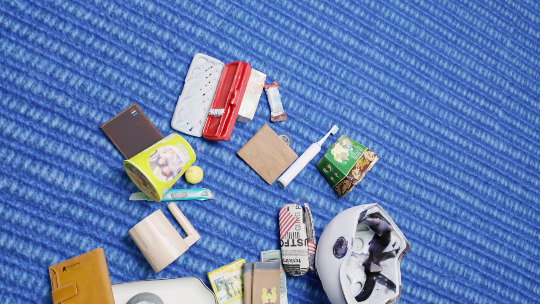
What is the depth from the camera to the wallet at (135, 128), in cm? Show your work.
Edge pixels: (118, 113), (144, 149)
Actual size parallel to the image plane ≈ 10.0 cm
Apparent size = √((144 - 118)² + (149 - 113)²) = 44 px
Focal length ≈ 390 px
Distance = focal length × actual size / apparent size = 390 × 10.0 / 44 = 88.6 cm
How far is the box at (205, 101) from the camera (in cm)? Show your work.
Edge pixels: (220, 60), (196, 137)
Actual size parallel to the image plane ≈ 18.8 cm
Apparent size = √((220 - 196)² + (137 - 60)²) = 81 px
Distance = focal length × actual size / apparent size = 390 × 18.8 / 81 = 90.5 cm
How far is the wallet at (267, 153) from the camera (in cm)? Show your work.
Edge pixels: (250, 137), (284, 170)
Actual size parallel to the image plane ≈ 11.3 cm
Apparent size = √((284 - 250)² + (170 - 137)²) = 47 px
Distance = focal length × actual size / apparent size = 390 × 11.3 / 47 = 93.8 cm
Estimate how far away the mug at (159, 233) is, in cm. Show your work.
Edge pixels: (141, 252), (186, 218)
Actual size parallel to the image plane ≈ 12.0 cm
Apparent size = √((186 - 141)² + (252 - 218)²) = 56 px
Distance = focal length × actual size / apparent size = 390 × 12.0 / 56 = 83.6 cm
